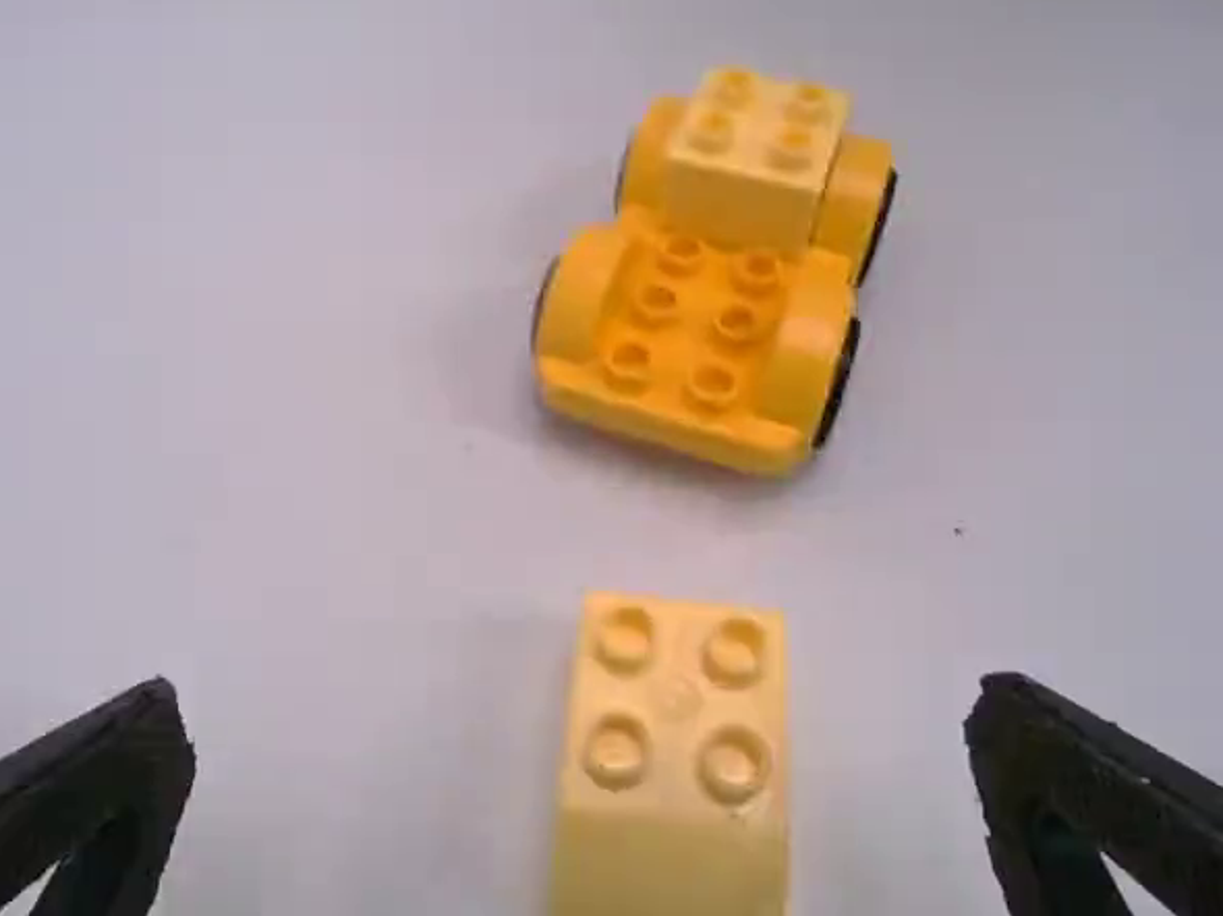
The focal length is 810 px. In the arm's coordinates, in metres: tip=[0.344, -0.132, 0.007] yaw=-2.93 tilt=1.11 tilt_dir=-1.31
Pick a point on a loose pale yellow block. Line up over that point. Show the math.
Loose pale yellow block: at (674, 836)
Spot straight below the gripper: (595, 769)
Gap right in the image: about 0.009 m
Gap up in the image: about -0.008 m
Image right, in the arm's axes = (cos(yaw), sin(yaw)) = (cos(-2.93), sin(-2.93)) = (-0.978, -0.210)
Image up, in the arm's axes = (-sin(yaw), cos(yaw)) = (0.210, -0.978)
Move = gap right * image right + gap up * image up = 0.009 * (-0.978, -0.210) + (-0.008) * (0.210, -0.978) = (-0.010, 0.006) m
New position = tip + move = (0.344, -0.132) + (-0.010, 0.006) = (0.334, -0.126) m
Distance to move = sqrt((-0.010)^2 + 0.006^2) = 0.012 m
Already lined up (within 0.02 m)? 0.012 < 0.02, so yes
